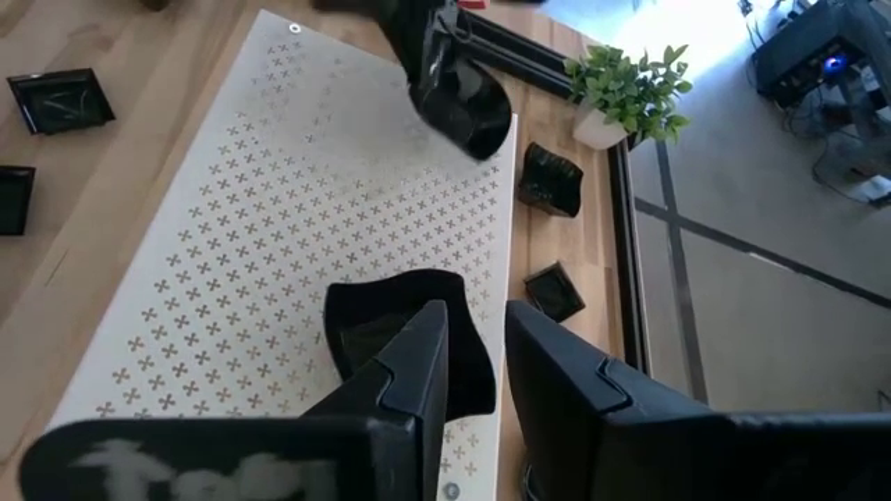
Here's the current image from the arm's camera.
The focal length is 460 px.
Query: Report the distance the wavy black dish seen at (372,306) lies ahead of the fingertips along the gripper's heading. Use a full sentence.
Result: Looking down the gripper's axis, the fingertips are behind the wavy black dish seen at (372,306) by 5.1in.
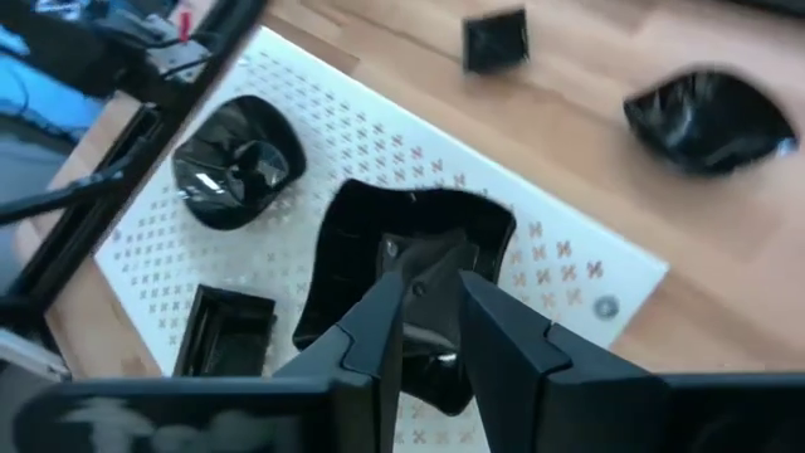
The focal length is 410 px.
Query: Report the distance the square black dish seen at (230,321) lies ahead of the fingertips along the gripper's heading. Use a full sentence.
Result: Looking down the gripper's axis, the fingertips are behind the square black dish seen at (230,321) by 4.3in.
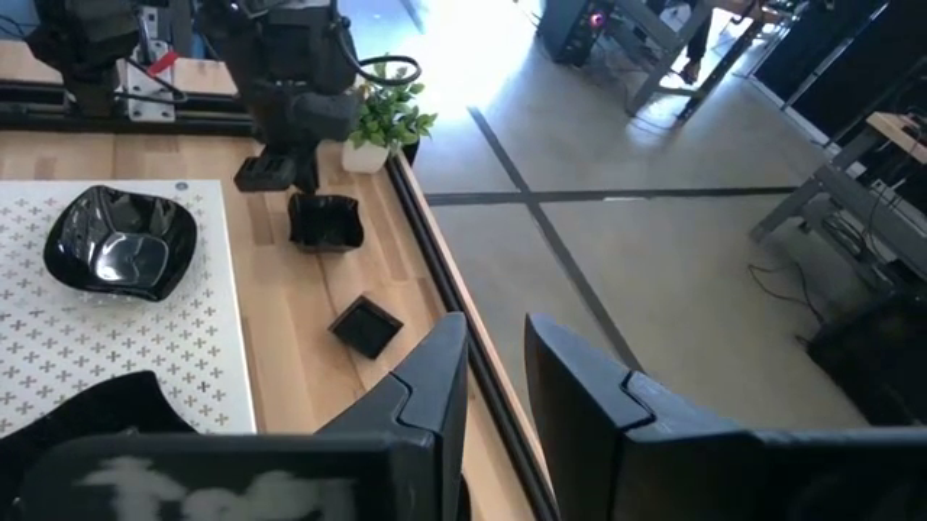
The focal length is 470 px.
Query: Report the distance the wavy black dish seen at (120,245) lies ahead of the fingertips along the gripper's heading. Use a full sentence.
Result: Looking down the gripper's axis, the fingertips are behind the wavy black dish seen at (120,245) by 8.4in.
